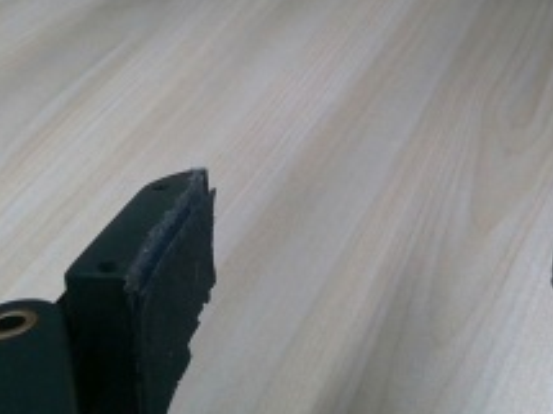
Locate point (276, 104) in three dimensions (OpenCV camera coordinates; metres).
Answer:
(0.000, -0.040, 0.215)

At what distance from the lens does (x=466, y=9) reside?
243 millimetres

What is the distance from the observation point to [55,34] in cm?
23.7

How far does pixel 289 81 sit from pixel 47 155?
92 millimetres

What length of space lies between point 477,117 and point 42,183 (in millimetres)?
159

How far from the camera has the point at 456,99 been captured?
0.214m

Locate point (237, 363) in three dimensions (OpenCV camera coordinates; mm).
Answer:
(-10, 44, 163)

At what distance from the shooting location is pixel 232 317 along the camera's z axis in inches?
6.70

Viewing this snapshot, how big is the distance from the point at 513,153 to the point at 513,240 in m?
0.038

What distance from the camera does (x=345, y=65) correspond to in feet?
0.738

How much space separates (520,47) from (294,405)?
0.576ft

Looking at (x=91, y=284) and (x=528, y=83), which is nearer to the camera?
(x=91, y=284)

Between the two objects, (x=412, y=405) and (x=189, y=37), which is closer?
(x=412, y=405)

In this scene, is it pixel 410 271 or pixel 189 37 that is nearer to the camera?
pixel 410 271

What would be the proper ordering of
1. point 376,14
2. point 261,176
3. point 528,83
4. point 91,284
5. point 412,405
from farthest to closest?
point 376,14 > point 528,83 > point 261,176 > point 412,405 > point 91,284

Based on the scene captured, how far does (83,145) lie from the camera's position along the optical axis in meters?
0.206

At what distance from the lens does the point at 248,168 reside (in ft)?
0.653

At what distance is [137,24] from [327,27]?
8.1 cm

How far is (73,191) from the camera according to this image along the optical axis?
0.642 ft

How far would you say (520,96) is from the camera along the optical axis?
215 millimetres

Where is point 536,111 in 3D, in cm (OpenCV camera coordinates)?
(10.3, -3.8, 21.0)

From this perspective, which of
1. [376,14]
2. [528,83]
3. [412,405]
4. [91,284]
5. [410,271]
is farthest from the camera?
[376,14]
